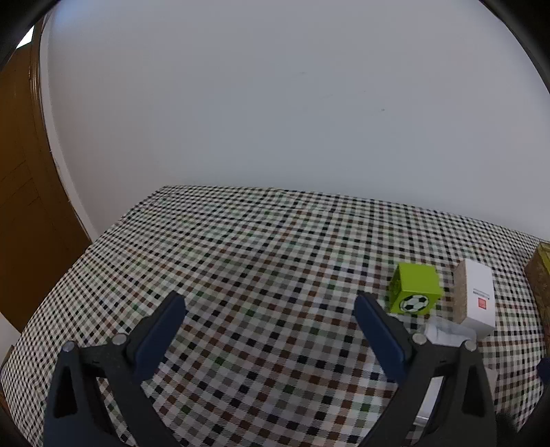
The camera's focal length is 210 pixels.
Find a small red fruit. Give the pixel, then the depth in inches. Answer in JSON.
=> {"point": null, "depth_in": null}
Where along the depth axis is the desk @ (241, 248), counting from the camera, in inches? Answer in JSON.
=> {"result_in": 10.0}
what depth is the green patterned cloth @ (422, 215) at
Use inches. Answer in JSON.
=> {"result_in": null}
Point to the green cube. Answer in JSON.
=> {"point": [416, 289]}
